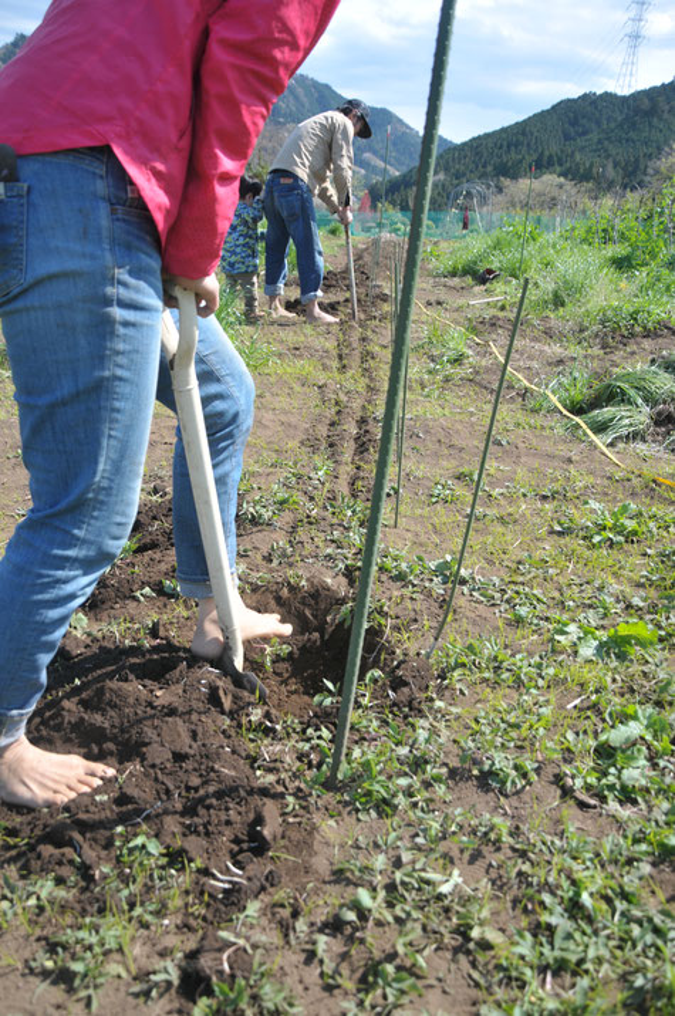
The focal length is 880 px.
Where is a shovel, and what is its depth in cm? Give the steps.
Position in the image: (205, 482)
Edges: (176, 286), (239, 687)
Span in pixels = √((239 - 176)² + (687 - 286)²) = 406 px
Actual span ≈ 89.0 cm
Distance from the camera = focal length × actual span / span in pixels = 880 × 89.0 / 406 = 192.9 cm
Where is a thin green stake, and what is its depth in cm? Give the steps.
Position in the image: (479, 472)
Edges: (428, 657), (527, 279)
Span in pixels = √((527 - 428)² + (657 - 279)²) = 391 px
Actual span ≈ 99.5 cm
Distance from the camera = focal length × actual span / span in pixels = 880 × 99.5 / 391 = 223.9 cm
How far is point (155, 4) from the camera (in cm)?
159.5
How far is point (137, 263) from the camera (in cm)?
164.1
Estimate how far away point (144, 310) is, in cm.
166.4
